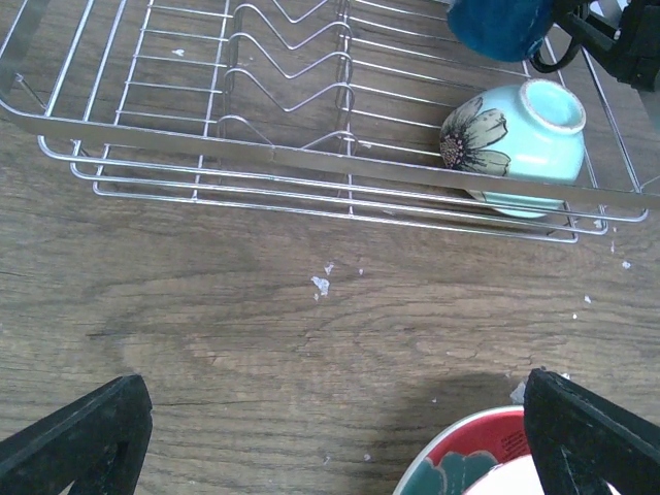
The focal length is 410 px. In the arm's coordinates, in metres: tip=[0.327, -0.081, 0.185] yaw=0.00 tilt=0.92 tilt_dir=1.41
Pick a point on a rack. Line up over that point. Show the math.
Rack: pixel (296, 107)
Spot straight below the gripper: (277, 433)
Gap right in the picture: about 0.001 m
Gap up in the picture: about 0.263 m
Picture right, in the arm's axes = (cos(yaw), sin(yaw)) = (cos(0.00), sin(0.00)) = (1.000, 0.000)
Picture up, in the arm's axes = (-sin(yaw), cos(yaw)) = (0.000, 1.000)
Move = gap right * picture right + gap up * picture up = 0.001 * (1.000, 0.000) + 0.263 * (0.000, 1.000) = (0.001, 0.263) m
Goal = tip + move = (0.327, -0.081) + (0.001, 0.263) = (0.328, 0.182) m
Length of the move = sqrt(0.001^2 + 0.263^2) = 0.263 m
Lined up already (within 0.02 m)? 0.263 >= 0.02, so no
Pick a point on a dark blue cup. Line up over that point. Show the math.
Dark blue cup: pixel (505, 30)
Spot straight below the gripper: (277, 433)
Gap right in the picture: about 0.159 m
Gap up in the picture: about 0.294 m
Picture right, in the arm's axes = (cos(yaw), sin(yaw)) = (cos(0.00), sin(0.00)) = (1.000, 0.000)
Picture up, in the arm's axes = (-sin(yaw), cos(yaw)) = (0.000, 1.000)
Move = gap right * picture right + gap up * picture up = 0.159 * (1.000, 0.000) + 0.294 * (0.000, 1.000) = (0.159, 0.294) m
Goal = tip + move = (0.327, -0.081) + (0.159, 0.294) = (0.486, 0.213) m
Length of the move = sqrt(0.159^2 + 0.294^2) = 0.334 m
Lined up already (within 0.02 m)? 0.334 >= 0.02, so no
